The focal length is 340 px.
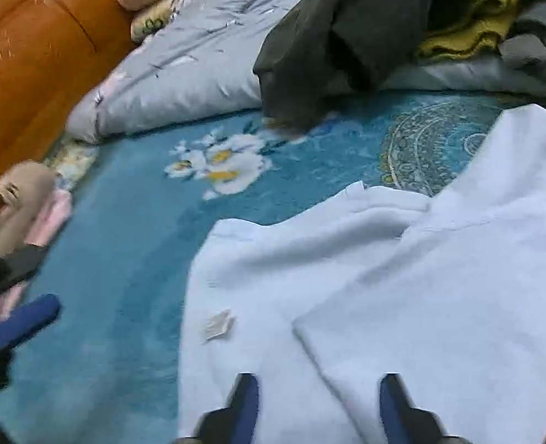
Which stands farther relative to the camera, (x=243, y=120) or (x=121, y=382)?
(x=243, y=120)

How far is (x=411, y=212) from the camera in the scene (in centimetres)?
18.9

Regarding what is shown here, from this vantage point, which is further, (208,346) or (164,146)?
(164,146)

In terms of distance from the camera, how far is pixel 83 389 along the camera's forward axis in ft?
0.854

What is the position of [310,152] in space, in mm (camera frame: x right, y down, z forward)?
(33, -64, 307)

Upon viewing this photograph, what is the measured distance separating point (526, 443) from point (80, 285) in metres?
0.435

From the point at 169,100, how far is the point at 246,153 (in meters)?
0.193

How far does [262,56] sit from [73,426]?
1.323 feet

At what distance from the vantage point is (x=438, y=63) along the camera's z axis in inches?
10.49

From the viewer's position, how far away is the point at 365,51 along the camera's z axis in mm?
243

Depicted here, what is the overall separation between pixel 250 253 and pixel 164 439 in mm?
142

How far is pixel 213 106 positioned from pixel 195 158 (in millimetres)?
80

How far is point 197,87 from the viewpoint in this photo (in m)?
0.431

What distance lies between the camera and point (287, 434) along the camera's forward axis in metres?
0.149

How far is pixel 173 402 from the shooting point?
0.208 meters

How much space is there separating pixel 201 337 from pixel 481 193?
7.57 inches

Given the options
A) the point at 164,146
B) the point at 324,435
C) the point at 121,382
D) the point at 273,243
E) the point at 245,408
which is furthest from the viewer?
the point at 164,146

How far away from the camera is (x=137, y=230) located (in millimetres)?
364

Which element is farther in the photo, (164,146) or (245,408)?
(164,146)

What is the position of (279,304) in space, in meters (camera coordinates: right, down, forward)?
(0.004, 0.049, 0.199)

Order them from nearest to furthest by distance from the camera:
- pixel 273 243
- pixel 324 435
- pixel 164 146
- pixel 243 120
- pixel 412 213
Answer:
pixel 324 435
pixel 412 213
pixel 273 243
pixel 243 120
pixel 164 146

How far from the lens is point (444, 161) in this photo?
237 millimetres

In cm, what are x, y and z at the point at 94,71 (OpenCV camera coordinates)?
(-67.1, -59.3, 106.4)
